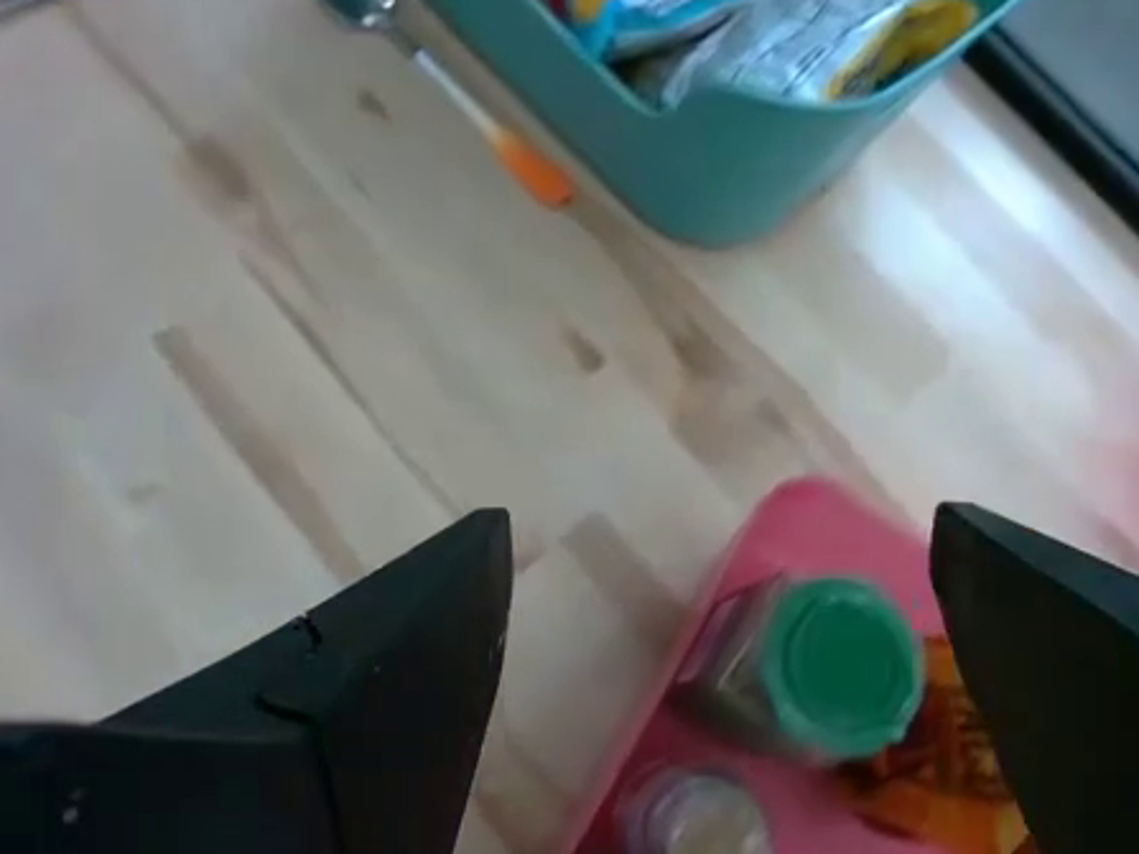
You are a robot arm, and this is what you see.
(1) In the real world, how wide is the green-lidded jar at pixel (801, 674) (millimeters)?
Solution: 45 millimeters
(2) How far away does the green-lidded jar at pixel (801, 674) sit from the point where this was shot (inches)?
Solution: 8.1 inches
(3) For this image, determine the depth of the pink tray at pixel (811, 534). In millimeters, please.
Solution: 320 millimeters
